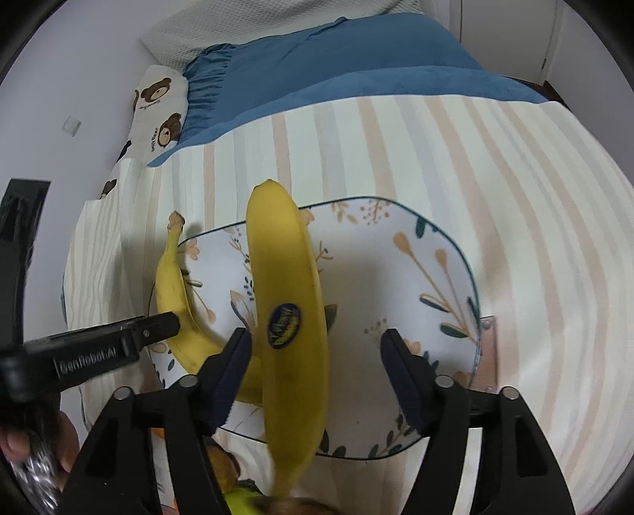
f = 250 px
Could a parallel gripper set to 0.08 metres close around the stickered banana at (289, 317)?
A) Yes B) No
A)
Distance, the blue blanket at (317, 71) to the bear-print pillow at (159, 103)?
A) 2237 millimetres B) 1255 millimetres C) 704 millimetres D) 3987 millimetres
C)
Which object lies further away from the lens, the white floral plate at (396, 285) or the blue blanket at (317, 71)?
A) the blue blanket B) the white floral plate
A)
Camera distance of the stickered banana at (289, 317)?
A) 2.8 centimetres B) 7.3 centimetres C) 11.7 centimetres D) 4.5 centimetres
C)
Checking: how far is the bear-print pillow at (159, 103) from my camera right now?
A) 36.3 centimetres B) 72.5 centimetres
B)
